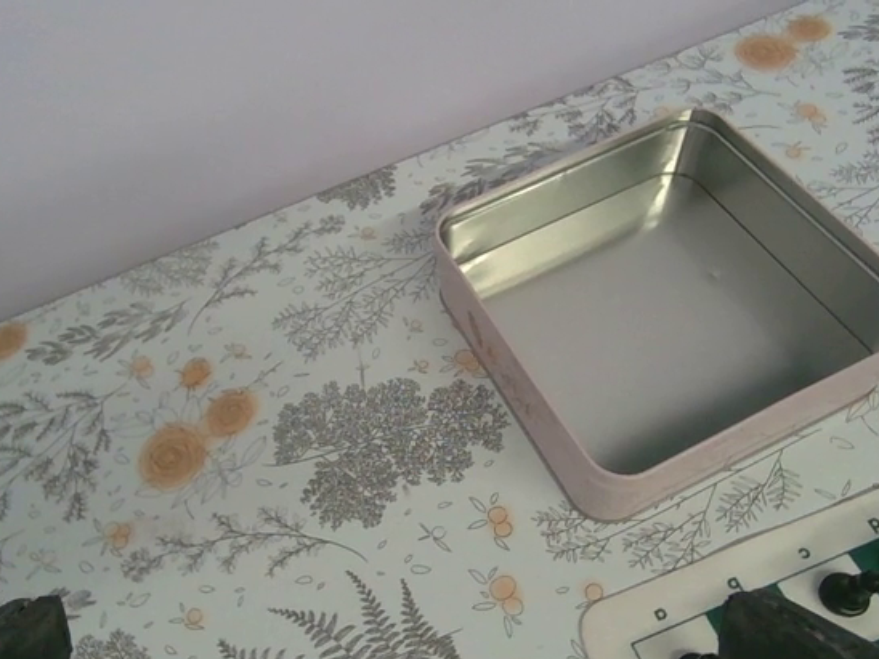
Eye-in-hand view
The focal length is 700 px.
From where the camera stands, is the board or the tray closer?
board
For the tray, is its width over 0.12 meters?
Yes.
